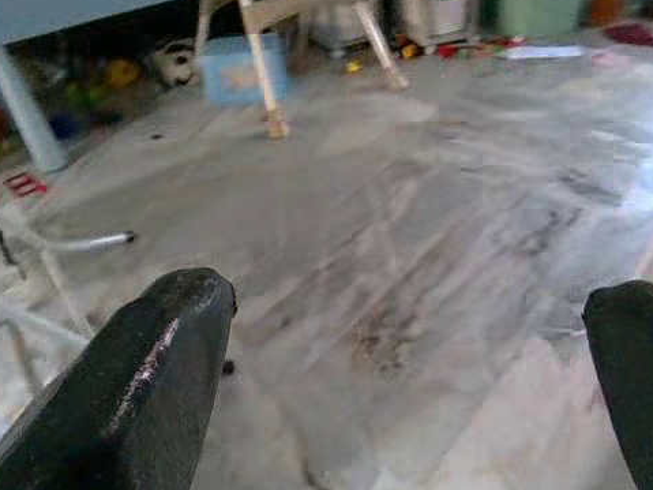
Of the pair the surface at 541,333 and the surface at 513,459, the one farther out is the surface at 541,333.
Of the pair the surface at 532,250 and the surface at 397,366, the one farther out is the surface at 532,250.
Of the pair the surface at 356,280 and the surface at 311,374, the one farther out is the surface at 356,280.
As the crow flies, the surface at 513,459 to the surface at 401,442 is 18 cm.
The actual distance between the surface at 311,374 and the surface at 356,280 is close to 27 cm.
The depth of the surface at 401,442 is 90 cm.
